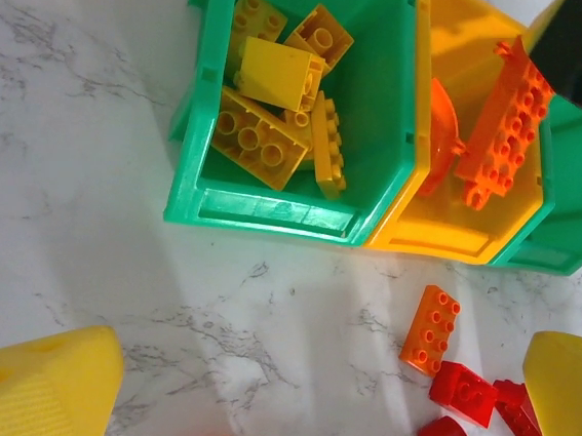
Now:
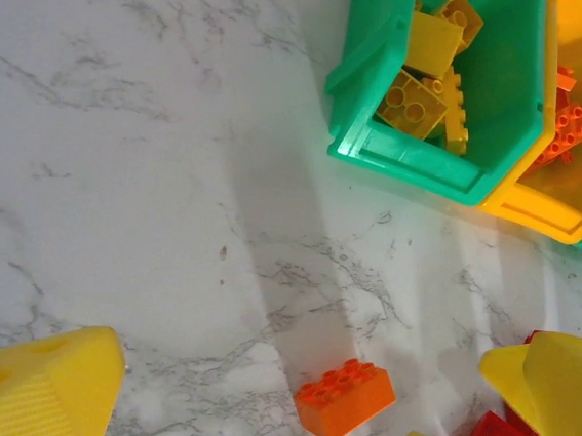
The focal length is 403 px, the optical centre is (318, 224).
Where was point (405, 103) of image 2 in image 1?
[261, 144]
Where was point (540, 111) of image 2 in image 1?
[410, 143]
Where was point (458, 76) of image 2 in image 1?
[330, 101]
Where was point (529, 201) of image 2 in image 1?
[421, 232]
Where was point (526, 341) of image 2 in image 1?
[439, 372]
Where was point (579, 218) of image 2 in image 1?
[484, 239]
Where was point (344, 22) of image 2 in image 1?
[193, 50]
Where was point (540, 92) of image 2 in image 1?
[409, 121]
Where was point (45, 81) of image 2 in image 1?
out of view
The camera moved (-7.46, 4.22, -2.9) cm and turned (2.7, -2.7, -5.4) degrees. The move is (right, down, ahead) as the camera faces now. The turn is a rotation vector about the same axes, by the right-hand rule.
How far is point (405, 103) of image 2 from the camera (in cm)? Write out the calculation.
Same point in image 1: (261, 144)
Lens distortion: small
Corrected for the turn = (261, 144) rotated by (-2.7, 2.7, 5.4) degrees = (287, 160)
Shift in x = 287 - 405 = -118 px
Pixels from centre = 287 - 318 = -31 px
Depth = (focal length * move right - pixels from centre * move ahead) / shift = (403 * (-7.46) - (-31) * (-2.9)) / (-118) = (-3006.38 - 89.9) / (-118) = -3096.28 / (-118) = 26.2 cm
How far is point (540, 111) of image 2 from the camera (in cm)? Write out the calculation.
Same point in image 1: (410, 143)
Lens distortion: small
Corrected for the turn = (410, 143) rotated by (-2.7, 2.7, 5.4) degrees = (436, 172)
Shift in x = 436 - 540 = -104 px
Pixels from centre = 436 - 318 = 118 px
Depth = (focal length * move right - pixels from centre * move ahead) / shift = (403 * (-7.46) - 118 * (-2.9)) / (-104) = (-3006.38 - (-342.2)) / (-104) = -2664.18 / (-104) = 25.6 cm
